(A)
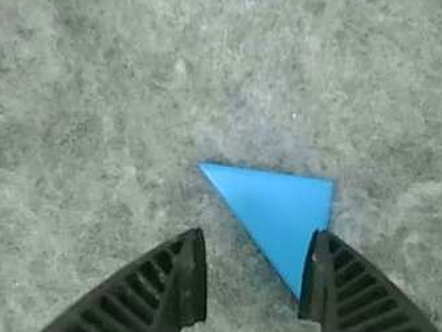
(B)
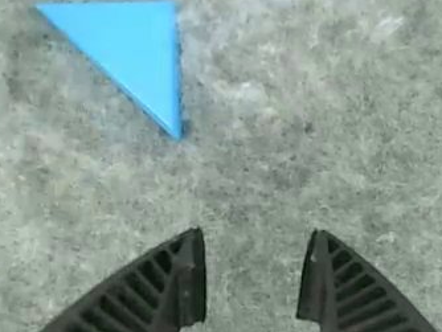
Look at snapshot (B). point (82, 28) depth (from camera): 14.7 centimeters
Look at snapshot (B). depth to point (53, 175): 15.1 centimeters
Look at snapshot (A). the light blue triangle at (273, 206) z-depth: 14.9 centimeters
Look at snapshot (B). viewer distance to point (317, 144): 16.0 centimeters
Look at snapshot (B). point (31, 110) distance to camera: 15.1 centimeters
